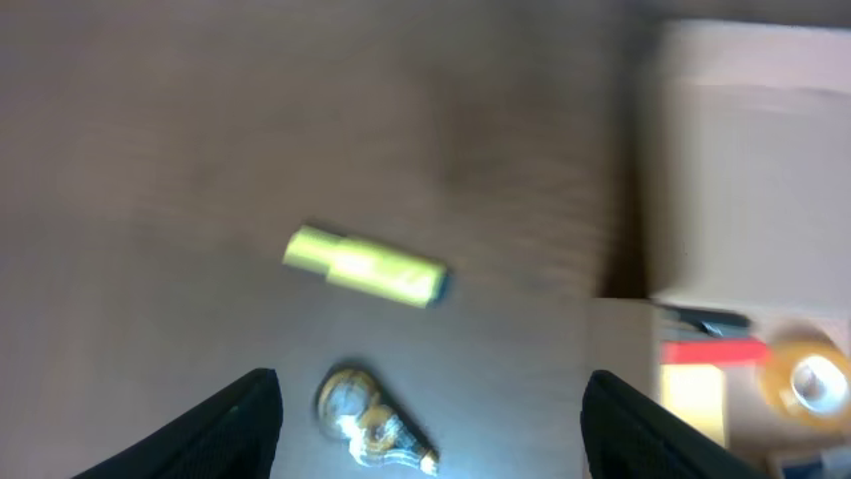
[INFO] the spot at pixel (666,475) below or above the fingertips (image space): below
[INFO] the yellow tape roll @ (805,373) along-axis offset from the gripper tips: 156 mm
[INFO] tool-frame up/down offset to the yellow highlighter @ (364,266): 83 mm down
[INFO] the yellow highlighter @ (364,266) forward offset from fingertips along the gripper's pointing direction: 203 mm
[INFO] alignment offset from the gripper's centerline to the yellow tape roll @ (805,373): 263 mm to the right; 142 mm down
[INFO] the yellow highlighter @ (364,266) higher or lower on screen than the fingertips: higher
